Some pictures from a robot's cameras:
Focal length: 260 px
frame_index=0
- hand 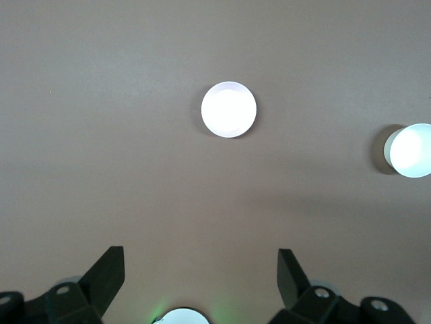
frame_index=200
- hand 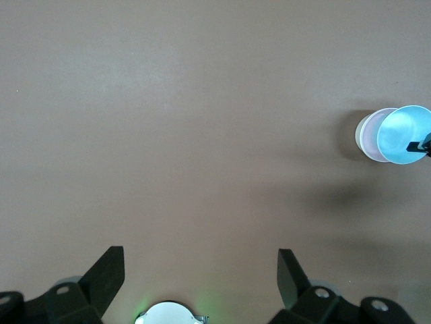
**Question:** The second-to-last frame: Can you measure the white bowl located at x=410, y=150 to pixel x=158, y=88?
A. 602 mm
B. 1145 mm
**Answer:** A

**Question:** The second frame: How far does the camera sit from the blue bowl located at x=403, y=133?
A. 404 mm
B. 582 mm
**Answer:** B

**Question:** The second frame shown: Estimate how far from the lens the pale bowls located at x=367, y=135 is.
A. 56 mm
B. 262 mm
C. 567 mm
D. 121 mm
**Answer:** C

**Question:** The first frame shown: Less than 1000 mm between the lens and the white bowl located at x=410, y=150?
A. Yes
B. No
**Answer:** A

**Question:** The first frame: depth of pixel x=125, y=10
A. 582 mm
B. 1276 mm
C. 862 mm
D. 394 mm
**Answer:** A

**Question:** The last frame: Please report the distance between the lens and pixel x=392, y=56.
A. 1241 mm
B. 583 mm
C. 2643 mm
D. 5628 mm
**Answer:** B

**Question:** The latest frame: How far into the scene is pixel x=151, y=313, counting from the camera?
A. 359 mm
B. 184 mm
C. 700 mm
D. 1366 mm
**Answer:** C

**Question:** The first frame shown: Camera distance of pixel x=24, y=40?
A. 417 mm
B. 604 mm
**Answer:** B

